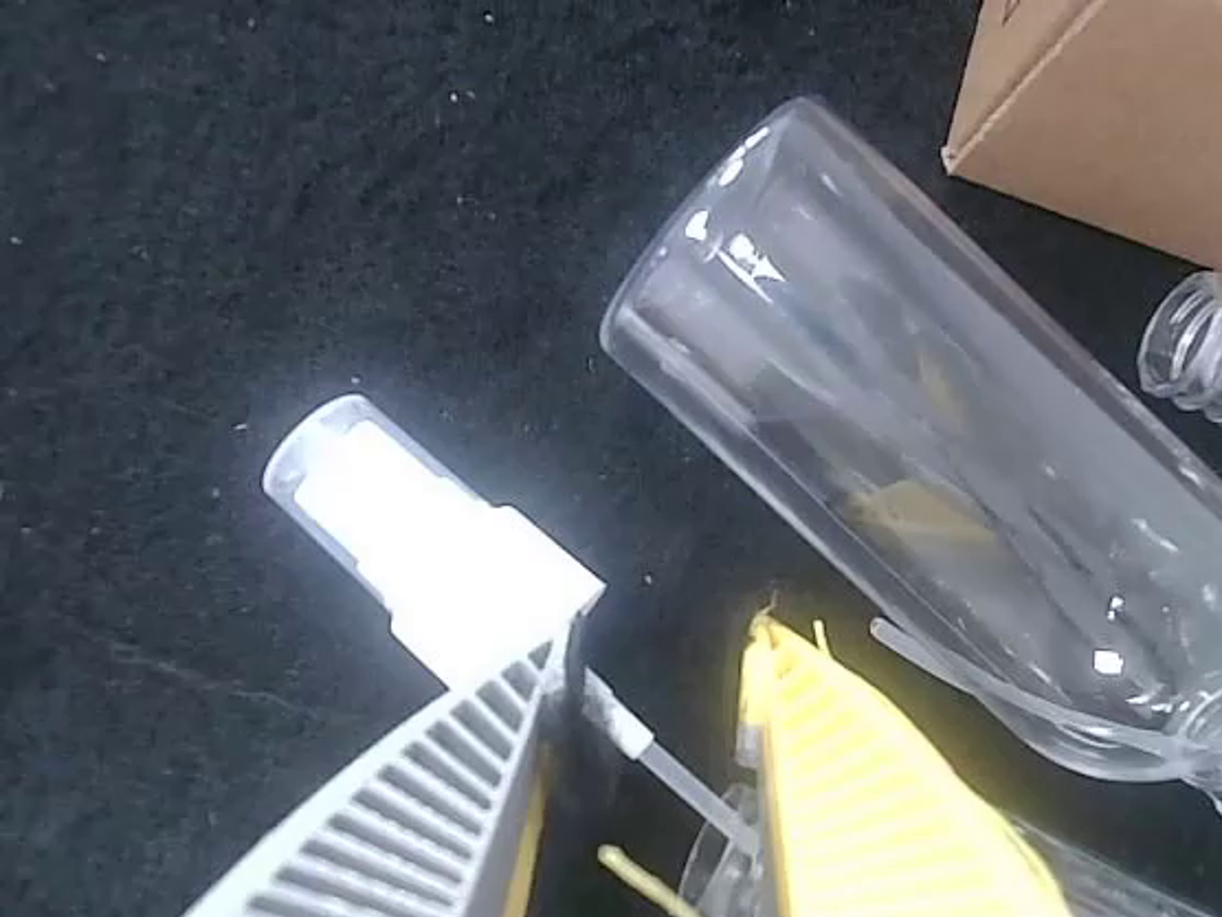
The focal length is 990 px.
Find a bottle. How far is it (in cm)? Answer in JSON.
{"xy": [946, 440], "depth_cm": 12.3}
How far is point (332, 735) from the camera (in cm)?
13.7
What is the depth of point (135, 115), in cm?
14.9
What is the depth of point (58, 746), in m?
0.132
